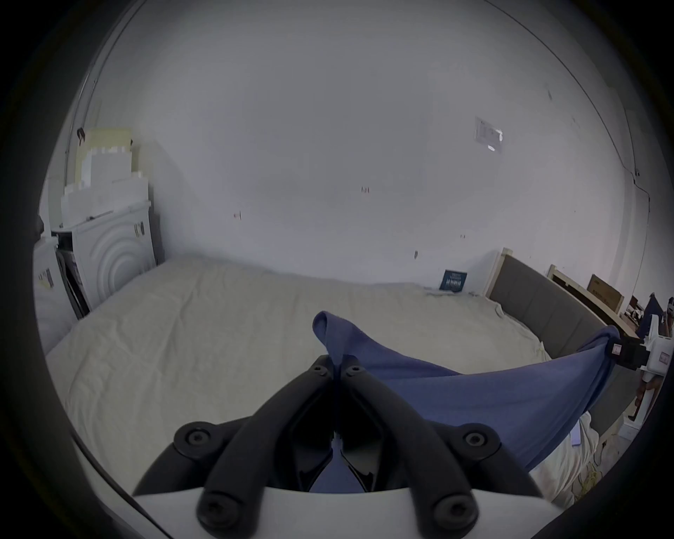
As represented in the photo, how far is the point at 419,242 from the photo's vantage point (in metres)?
1.000

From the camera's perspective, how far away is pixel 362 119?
0.753 metres

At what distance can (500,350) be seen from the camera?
575mm

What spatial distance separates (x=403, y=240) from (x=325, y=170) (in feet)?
1.727

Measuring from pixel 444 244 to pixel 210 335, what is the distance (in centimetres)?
115.1

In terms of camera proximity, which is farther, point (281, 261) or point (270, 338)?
point (281, 261)

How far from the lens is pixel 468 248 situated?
1006mm

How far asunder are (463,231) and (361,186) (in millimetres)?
628

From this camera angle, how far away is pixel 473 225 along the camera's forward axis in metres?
0.951

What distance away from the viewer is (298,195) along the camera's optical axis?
2.974ft

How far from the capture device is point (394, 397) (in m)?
0.068

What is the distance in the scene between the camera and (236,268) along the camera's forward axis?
37.07 inches

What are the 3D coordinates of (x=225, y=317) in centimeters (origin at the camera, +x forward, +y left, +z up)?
(60.1, 38.2, -16.3)

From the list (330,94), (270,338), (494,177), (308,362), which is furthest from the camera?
(494,177)

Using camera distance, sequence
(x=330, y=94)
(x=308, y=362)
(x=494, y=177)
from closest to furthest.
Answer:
(x=308, y=362) < (x=330, y=94) < (x=494, y=177)

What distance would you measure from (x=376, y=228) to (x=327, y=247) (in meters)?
0.264

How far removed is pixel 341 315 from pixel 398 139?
84.4 cm

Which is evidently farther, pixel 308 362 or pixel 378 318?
pixel 378 318

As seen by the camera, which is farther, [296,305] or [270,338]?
[296,305]

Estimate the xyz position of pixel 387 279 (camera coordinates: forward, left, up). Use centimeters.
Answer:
(108.1, -27.6, -5.4)

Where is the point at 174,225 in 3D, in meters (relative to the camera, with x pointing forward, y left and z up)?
(0.943, 1.006, 0.275)

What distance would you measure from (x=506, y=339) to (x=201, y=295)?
1306 mm

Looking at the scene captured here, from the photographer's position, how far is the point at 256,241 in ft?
3.255
